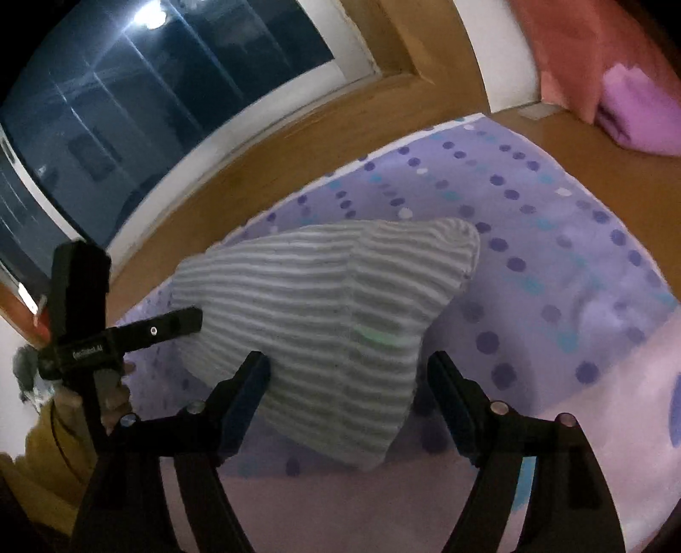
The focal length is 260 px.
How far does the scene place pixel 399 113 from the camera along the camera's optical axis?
0.252m

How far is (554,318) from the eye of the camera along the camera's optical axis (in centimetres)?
8.9

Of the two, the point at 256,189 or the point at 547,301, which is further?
the point at 256,189

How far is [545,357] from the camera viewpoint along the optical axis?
0.083 metres

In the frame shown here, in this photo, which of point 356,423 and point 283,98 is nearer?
point 356,423

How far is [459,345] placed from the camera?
0.107m

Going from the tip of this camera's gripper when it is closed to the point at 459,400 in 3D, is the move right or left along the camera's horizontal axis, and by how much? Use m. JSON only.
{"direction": "right", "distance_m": 0.035}

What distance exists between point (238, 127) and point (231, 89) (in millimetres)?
67

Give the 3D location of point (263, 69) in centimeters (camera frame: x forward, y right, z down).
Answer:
(26.4, -11.5, -30.7)

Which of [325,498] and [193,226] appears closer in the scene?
[325,498]

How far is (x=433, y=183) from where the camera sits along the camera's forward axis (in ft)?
0.585

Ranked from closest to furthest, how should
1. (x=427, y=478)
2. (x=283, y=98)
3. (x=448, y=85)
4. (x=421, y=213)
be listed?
(x=427, y=478) → (x=421, y=213) → (x=448, y=85) → (x=283, y=98)

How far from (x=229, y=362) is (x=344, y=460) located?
7.8cm

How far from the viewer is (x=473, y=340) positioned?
104 millimetres

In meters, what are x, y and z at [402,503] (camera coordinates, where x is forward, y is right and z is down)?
(0.076, 0.023, 0.088)

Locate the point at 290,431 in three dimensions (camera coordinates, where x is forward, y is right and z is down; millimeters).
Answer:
(109, -26, 69)

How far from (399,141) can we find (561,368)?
25.1cm

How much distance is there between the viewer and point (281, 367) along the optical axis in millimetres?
114

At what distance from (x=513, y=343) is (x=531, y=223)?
2.94 inches

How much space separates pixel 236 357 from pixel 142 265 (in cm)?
37.0

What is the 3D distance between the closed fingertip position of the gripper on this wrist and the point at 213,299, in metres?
0.087

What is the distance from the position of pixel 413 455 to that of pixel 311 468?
4.9cm

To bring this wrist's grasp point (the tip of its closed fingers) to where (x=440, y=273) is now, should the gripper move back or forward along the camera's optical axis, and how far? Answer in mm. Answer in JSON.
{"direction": "back", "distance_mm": 32}

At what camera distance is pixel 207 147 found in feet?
1.092

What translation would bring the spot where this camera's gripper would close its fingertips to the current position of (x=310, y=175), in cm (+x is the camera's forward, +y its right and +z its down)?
(16.9, -4.2, -17.0)

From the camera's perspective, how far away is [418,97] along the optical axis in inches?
9.37

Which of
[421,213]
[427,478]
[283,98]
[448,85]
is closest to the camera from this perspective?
[427,478]
